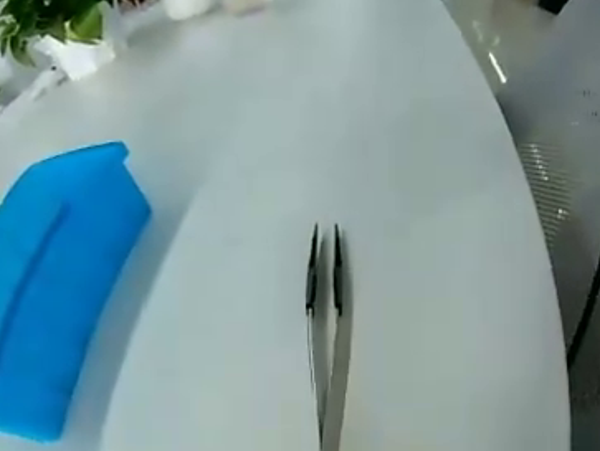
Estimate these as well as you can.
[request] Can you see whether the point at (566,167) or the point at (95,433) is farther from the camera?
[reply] the point at (566,167)
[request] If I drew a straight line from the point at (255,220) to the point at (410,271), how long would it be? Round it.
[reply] about 9 cm
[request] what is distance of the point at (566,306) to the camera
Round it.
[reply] about 15 cm
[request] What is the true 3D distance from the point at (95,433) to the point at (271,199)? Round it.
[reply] about 16 cm
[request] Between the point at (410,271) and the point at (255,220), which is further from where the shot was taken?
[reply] the point at (255,220)
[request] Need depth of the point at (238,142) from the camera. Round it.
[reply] about 25 cm
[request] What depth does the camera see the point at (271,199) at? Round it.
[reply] about 21 cm
